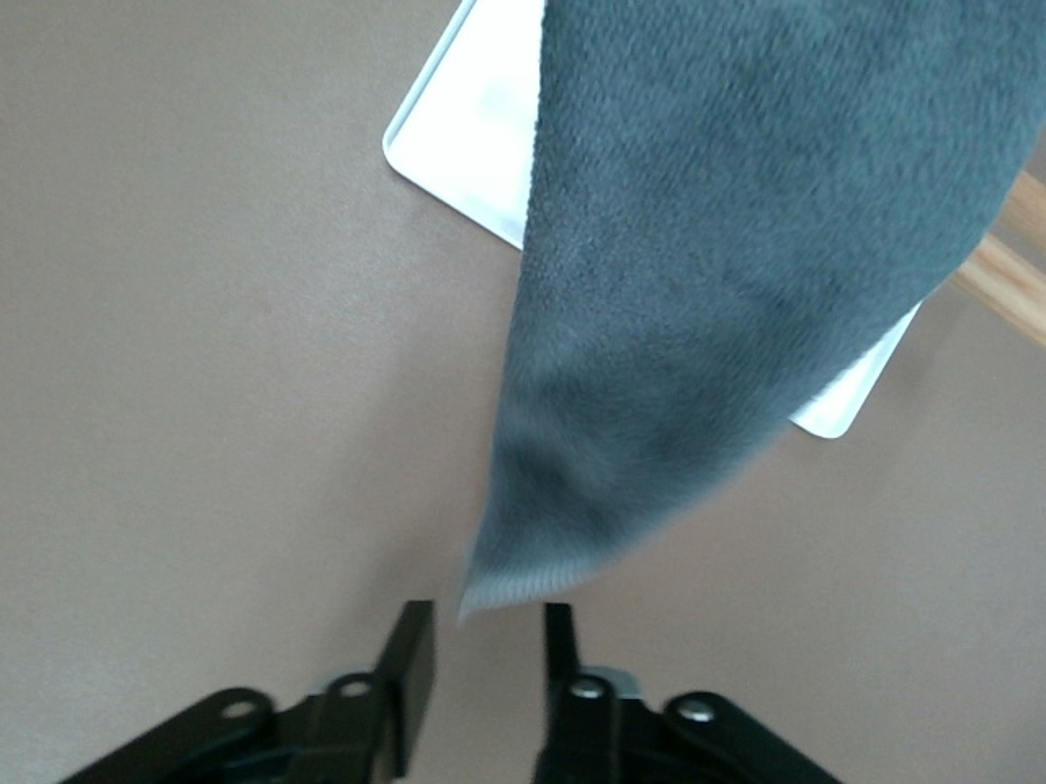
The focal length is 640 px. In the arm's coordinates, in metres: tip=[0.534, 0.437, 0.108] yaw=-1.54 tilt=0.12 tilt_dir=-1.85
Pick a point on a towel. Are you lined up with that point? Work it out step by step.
Towel: at (764, 175)
Going straight down, the gripper lands at: (477, 536)
Gap right in the picture ≈ 0.048 m
Gap up in the picture ≈ 0.106 m
Picture right, in the arm's axes = (cos(yaw), sin(yaw)) = (cos(-1.54), sin(-1.54)) = (0.031, -1.000)
Picture up, in the arm's axes = (-sin(yaw), cos(yaw)) = (1.000, 0.031)
Move = gap right * picture right + gap up * picture up = 0.048 * (0.031, -1.000) + 0.106 * (1.000, 0.031) = (0.107, -0.045) m
Goal = tip + move = (0.534, 0.437) + (0.107, -0.045) = (0.641, 0.392) m
Length of the move = sqrt(0.107^2 + (-0.045)^2) = 0.116 m
Lined up (within 0.02 m)? 0.116 >= 0.02, so no
